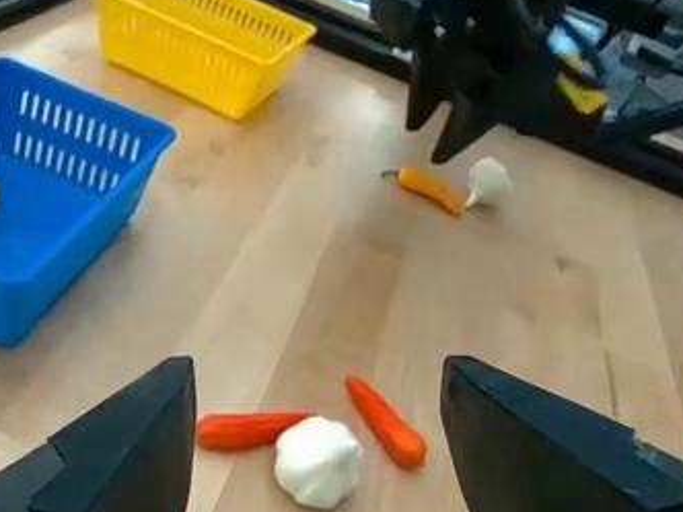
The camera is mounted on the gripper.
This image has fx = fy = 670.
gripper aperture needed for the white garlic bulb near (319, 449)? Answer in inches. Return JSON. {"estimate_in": 1.4}
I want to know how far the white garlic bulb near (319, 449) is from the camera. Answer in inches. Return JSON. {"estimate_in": 10.7}
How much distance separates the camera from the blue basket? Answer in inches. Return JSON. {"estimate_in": 15.1}
